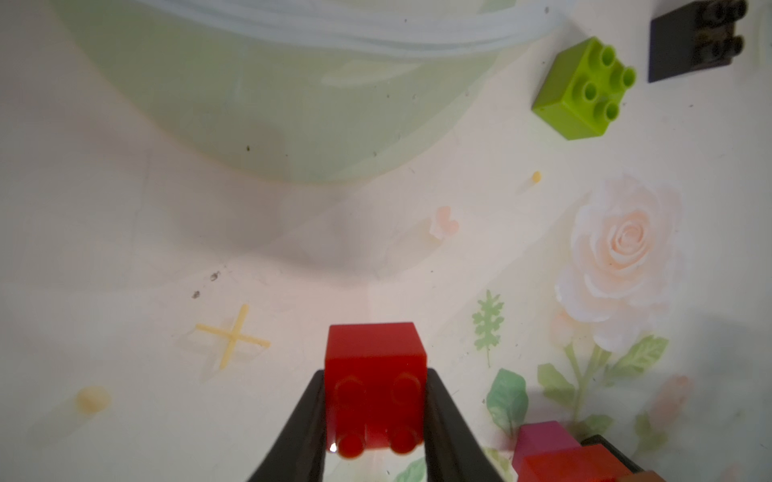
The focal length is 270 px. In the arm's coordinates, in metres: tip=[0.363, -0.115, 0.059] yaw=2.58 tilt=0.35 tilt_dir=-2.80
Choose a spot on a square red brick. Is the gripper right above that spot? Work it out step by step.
Square red brick: at (375, 362)
Where the gripper would land: (378, 386)
Error right in the picture ≈ -0.004 m
Error up in the picture ≈ 0.020 m
Picture right, in the arm's axes = (cos(yaw), sin(yaw)) = (cos(2.58), sin(2.58)) = (-0.846, 0.533)
Picture up, in the arm's axes = (-sin(yaw), cos(yaw)) = (-0.533, -0.846)
Move = error right · picture right + error up · picture up = -0.004 · (-0.846, 0.533) + 0.020 · (-0.533, -0.846) = (-0.007, -0.019) m
New position = tip + move = (0.363, -0.115) + (-0.007, -0.019) = (0.356, -0.134) m
Distance to move = √((-0.007)² + (-0.019)²) = 0.02025 m
Lined up (within 0.02 m)? 0.02025 ≥ 0.02, so no
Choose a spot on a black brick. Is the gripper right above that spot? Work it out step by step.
Black brick: at (694, 41)
Where the gripper would land: (378, 386)
Error right in the picture ≈ 0.180 m
Error up in the picture ≈ 0.132 m
Picture right, in the arm's axes = (cos(yaw), sin(yaw)) = (cos(2.58), sin(2.58)) = (-0.846, 0.533)
Picture up, in the arm's axes = (-sin(yaw), cos(yaw)) = (-0.533, -0.846)
Move = error right · picture right + error up · picture up = 0.180 · (-0.846, 0.533) + 0.132 · (-0.533, -0.846) = (-0.223, -0.016) m
New position = tip + move = (0.363, -0.115) + (-0.223, -0.016) = (0.140, -0.131) m
Distance to move = √((-0.223)² + (-0.016)²) = 0.224 m
Lined up (within 0.02 m)? 0.224 ≥ 0.02, so no
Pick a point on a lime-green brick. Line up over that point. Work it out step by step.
Lime-green brick: at (584, 94)
Where the gripper would land: (378, 386)
Error right in the picture ≈ 0.115 m
Error up in the picture ≈ 0.105 m
Picture right, in the arm's axes = (cos(yaw), sin(yaw)) = (cos(2.58), sin(2.58)) = (-0.846, 0.533)
Picture up, in the arm's axes = (-sin(yaw), cos(yaw)) = (-0.533, -0.846)
Move = error right · picture right + error up · picture up = 0.115 · (-0.846, 0.533) + 0.105 · (-0.533, -0.846) = (-0.153, -0.028) m
New position = tip + move = (0.363, -0.115) + (-0.153, -0.028) = (0.210, -0.143) m
Distance to move = √((-0.153)² + (-0.028)²) = 0.156 m
Already lined up (within 0.02 m)? 0.156 ≥ 0.02, so no
